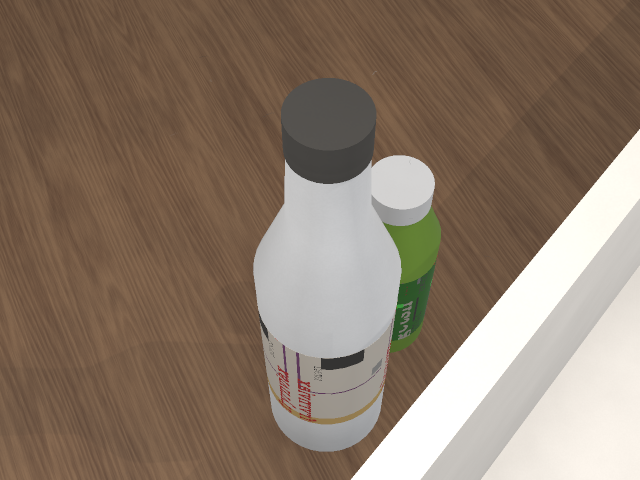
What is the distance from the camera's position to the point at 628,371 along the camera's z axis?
46.5cm

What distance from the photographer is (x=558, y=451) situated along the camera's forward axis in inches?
17.37

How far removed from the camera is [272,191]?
53.6 centimetres

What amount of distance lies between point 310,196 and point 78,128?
329 mm

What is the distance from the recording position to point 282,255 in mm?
316

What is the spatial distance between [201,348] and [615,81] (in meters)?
0.337

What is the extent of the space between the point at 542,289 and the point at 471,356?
0.101 feet

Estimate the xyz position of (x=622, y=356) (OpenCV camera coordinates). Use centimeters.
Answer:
(16.7, 6.4, 47.0)

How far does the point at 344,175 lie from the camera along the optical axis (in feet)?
0.887

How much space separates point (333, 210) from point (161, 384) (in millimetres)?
220

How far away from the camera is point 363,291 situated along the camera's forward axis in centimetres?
32.1

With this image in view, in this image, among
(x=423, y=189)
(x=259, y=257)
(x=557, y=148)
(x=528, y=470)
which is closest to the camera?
(x=259, y=257)

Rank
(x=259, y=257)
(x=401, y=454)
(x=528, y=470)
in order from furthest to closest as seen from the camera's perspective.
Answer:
(x=528, y=470)
(x=259, y=257)
(x=401, y=454)

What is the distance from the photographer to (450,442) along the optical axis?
0.222 meters

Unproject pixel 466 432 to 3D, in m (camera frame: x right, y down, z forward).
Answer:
(0.041, 0.054, 0.241)

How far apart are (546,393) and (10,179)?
351mm

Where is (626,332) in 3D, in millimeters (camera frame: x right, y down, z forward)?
(172, 52, 478)

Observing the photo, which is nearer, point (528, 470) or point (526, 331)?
point (526, 331)

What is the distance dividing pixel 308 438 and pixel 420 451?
22.0 cm

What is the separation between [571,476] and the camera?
0.434 m

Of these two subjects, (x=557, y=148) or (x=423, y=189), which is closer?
(x=423, y=189)

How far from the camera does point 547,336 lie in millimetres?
276

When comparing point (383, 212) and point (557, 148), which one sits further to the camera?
point (557, 148)
